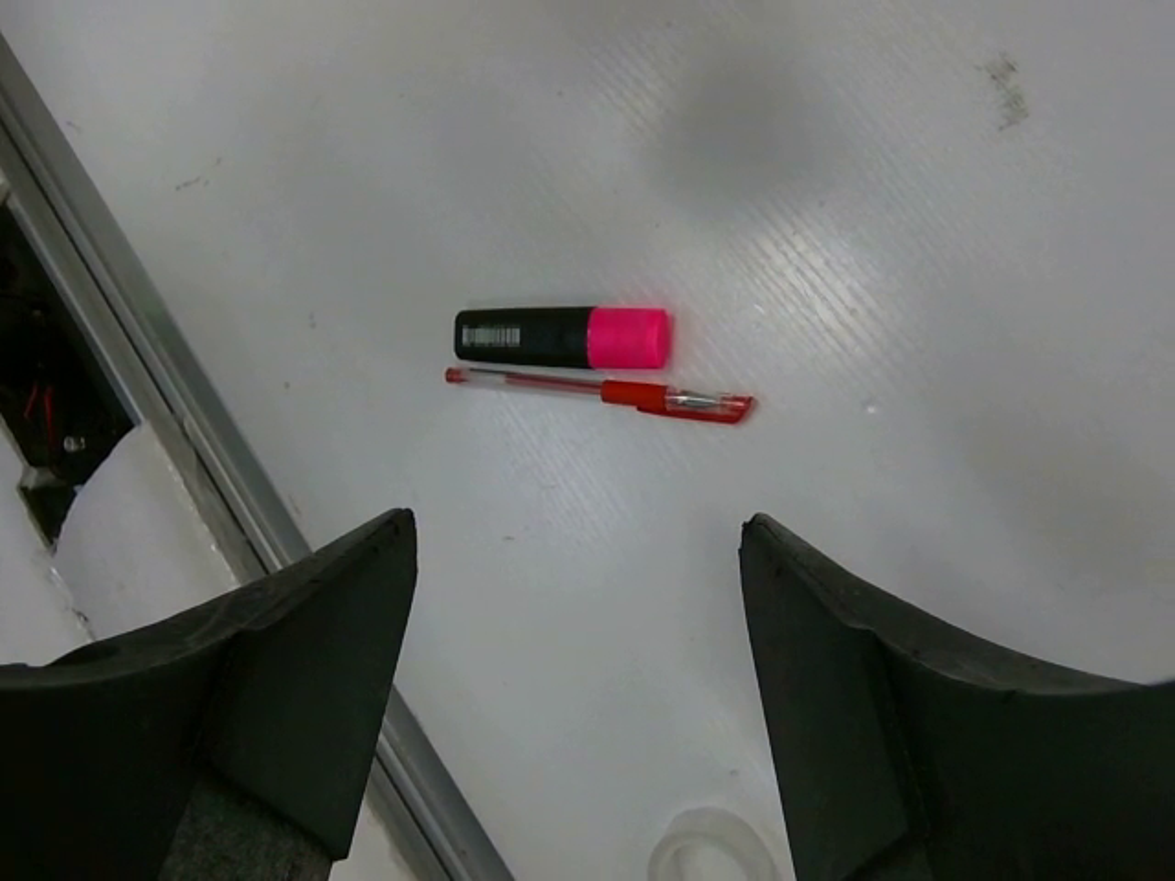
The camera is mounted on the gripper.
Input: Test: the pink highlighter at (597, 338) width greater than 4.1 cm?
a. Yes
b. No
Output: b.
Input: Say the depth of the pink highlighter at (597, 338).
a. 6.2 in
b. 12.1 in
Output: b.
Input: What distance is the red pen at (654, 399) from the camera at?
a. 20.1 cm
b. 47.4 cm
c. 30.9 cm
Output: c.
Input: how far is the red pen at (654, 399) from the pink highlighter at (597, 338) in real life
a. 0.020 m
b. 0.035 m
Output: b.
